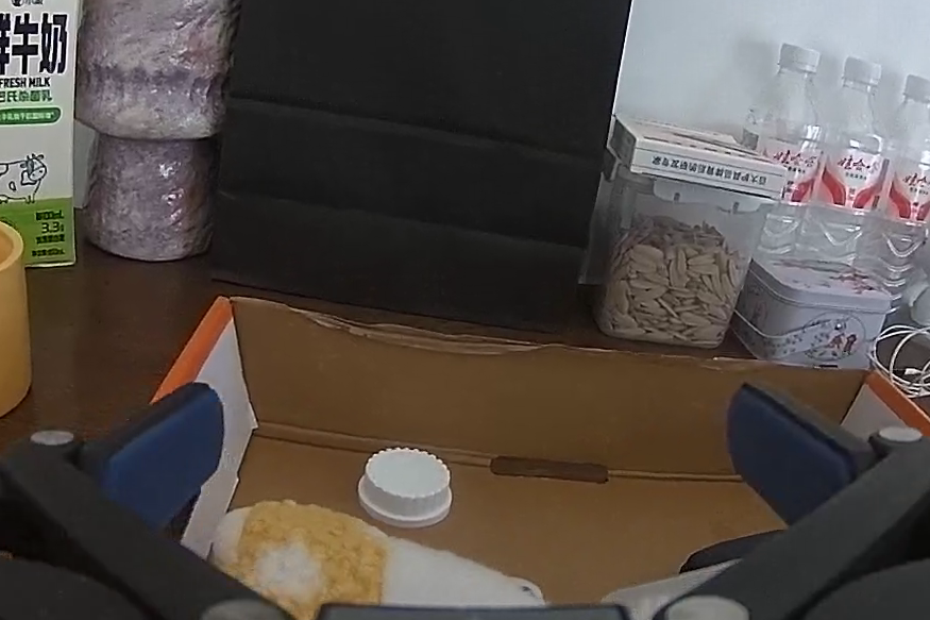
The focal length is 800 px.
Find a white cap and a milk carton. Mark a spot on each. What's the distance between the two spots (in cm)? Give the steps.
White cap: pixel (405, 486), depth ≈ 32.2 cm
Milk carton: pixel (26, 90), depth ≈ 45.2 cm
Offset in the image plane ≈ 32.3 cm
Depth offset = 45.2 - 32.2 = 13.0 cm
Total distance = √(offset in the image plane² + depth offset²) = √(32.3² + 13.0²) = 34.8 cm
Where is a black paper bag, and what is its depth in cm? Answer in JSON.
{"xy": [429, 69], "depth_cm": 51.2}
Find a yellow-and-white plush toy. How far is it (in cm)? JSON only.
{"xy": [313, 558], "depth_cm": 21.1}
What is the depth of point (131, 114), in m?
0.496
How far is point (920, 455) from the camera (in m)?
0.084
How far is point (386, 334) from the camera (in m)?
0.353
